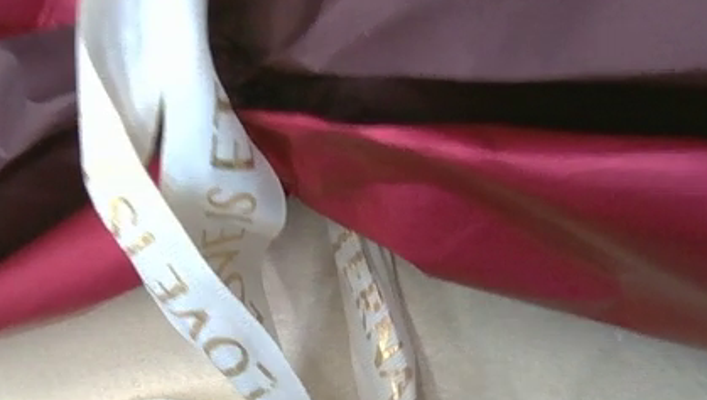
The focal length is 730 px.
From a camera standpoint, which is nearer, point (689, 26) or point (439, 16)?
point (689, 26)

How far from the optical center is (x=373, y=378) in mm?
176

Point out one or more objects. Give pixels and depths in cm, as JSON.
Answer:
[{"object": "lettered ribbon", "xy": [188, 206], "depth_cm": 13.6}]

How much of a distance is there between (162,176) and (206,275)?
0.78 inches

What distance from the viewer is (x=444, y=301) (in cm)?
17.4

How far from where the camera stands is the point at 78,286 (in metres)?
0.168

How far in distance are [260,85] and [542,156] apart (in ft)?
0.178

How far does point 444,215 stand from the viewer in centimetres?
12.8

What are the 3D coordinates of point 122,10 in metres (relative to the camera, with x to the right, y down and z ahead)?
(-0.042, -0.034, 0.135)

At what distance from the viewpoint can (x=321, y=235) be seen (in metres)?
0.191

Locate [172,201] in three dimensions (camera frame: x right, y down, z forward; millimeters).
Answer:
(-34, 0, 135)

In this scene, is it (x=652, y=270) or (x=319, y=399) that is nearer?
(x=652, y=270)

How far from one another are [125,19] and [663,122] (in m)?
0.092

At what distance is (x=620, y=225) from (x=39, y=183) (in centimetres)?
12.1

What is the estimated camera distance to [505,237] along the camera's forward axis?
0.407ft

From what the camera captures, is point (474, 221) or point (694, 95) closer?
point (694, 95)

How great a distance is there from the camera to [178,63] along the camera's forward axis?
13.0 centimetres

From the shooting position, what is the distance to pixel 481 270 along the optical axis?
0.434 feet
